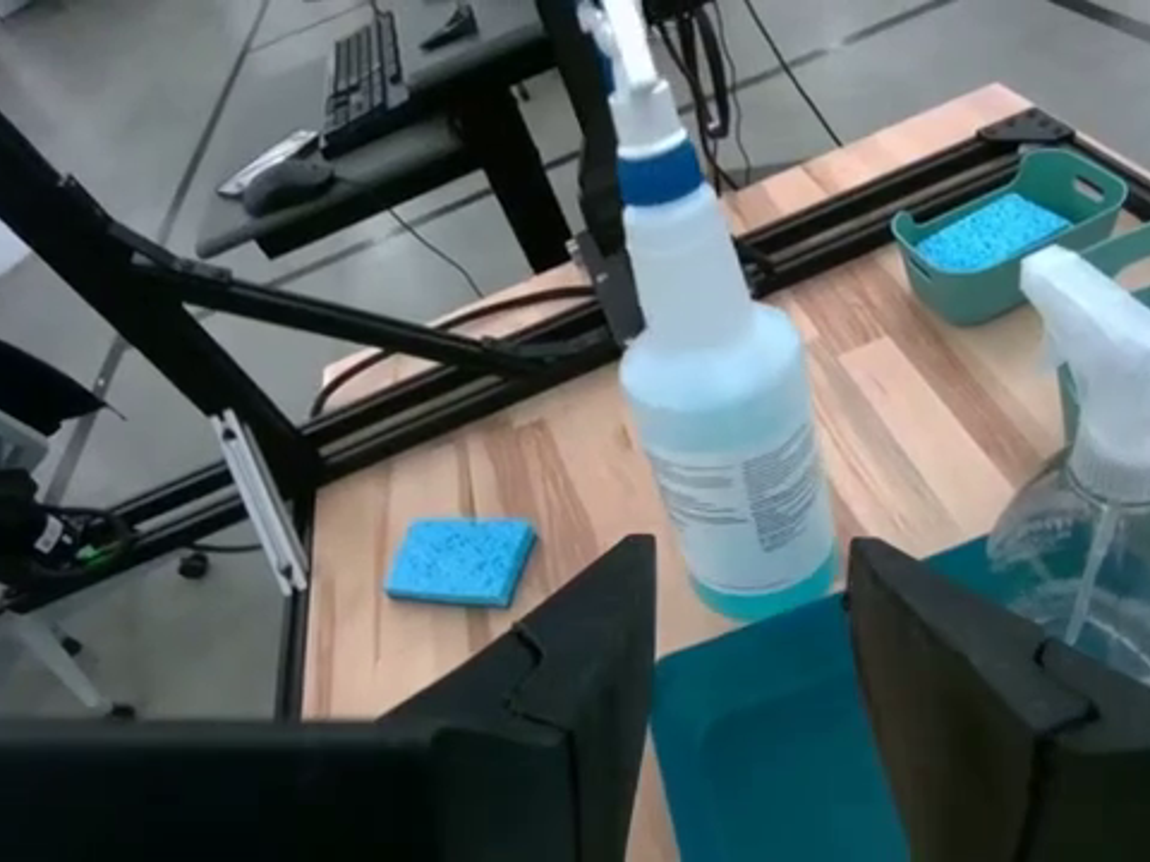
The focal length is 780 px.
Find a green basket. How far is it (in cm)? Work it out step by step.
Location: (1067, 183)
Edge pixels: (909, 282), (1123, 184)
Size in the image = √((1123 − 909)² + (282 − 184)²) = 235 px
Real size ≈ 16.8 cm
Distance = focal length × real size ÷ size in the image = 780 × 16.8 ÷ 235 = 55.8 cm
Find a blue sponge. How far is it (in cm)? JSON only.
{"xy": [458, 561], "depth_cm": 56.1}
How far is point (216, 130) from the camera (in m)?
3.62
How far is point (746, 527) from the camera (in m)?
0.36
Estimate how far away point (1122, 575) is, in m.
0.27
